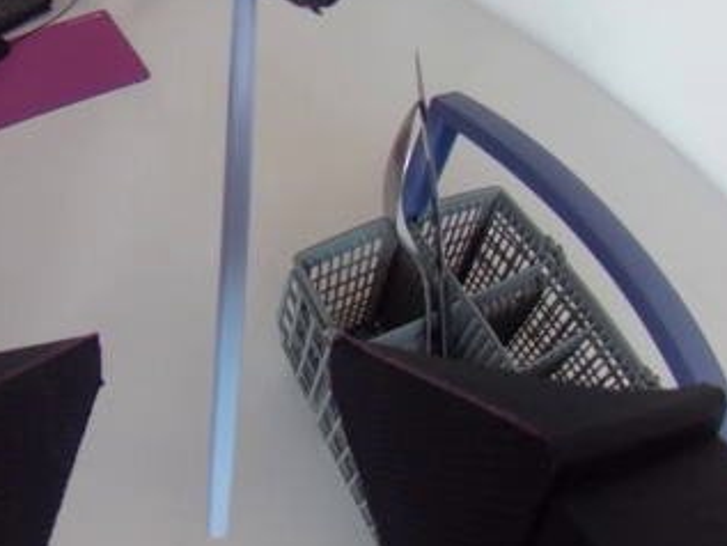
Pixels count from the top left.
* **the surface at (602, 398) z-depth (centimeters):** 6.2
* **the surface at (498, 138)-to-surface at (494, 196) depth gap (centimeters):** 12.6
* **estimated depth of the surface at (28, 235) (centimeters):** 39.1
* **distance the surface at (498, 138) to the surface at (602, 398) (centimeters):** 15.8
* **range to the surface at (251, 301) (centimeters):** 39.0
